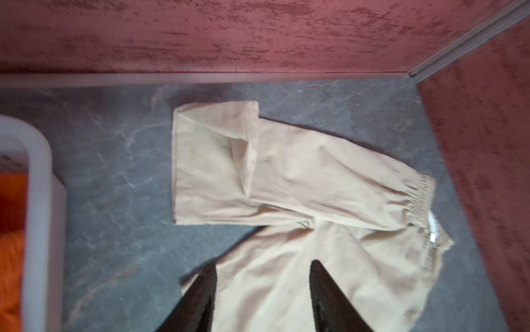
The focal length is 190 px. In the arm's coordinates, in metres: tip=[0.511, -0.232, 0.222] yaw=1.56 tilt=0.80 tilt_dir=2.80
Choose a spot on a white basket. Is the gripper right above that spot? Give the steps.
White basket: at (43, 294)
Spot straight below the gripper: (218, 239)
Offset right in the picture ≈ -0.140 m
Offset up in the picture ≈ -0.026 m
Picture right, in the arm's axes = (cos(yaw), sin(yaw)) = (cos(1.56), sin(1.56)) = (0.011, 1.000)
Picture up, in the arm's axes = (-sin(yaw), cos(yaw)) = (-1.000, 0.011)
Move = offset right · picture right + offset up · picture up = -0.140 · (0.011, 1.000) + (-0.026) · (-1.000, 0.011) = (0.024, -0.140) m
Target = tip + move = (0.511, -0.232) + (0.024, -0.140) = (0.535, -0.372) m
Length of the move = √(0.024² + (-0.140)²) = 0.142 m
Lined up (within 0.02 m)? 0.142 ≥ 0.02, so no
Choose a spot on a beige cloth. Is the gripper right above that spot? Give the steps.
Beige cloth: at (341, 201)
Spot straight below the gripper: (218, 239)
Offset right in the picture ≈ 0.231 m
Offset up in the picture ≈ 0.059 m
Picture right, in the arm's axes = (cos(yaw), sin(yaw)) = (cos(1.56), sin(1.56)) = (0.011, 1.000)
Picture up, in the arm's axes = (-sin(yaw), cos(yaw)) = (-1.000, 0.011)
Move = offset right · picture right + offset up · picture up = 0.231 · (0.011, 1.000) + 0.059 · (-1.000, 0.011) = (-0.056, 0.232) m
Target = tip + move = (0.511, -0.232) + (-0.056, 0.232) = (0.455, 0.000) m
Length of the move = √((-0.056)² + 0.232²) = 0.239 m
Lined up (within 0.02 m)? 0.239 ≥ 0.02, so no
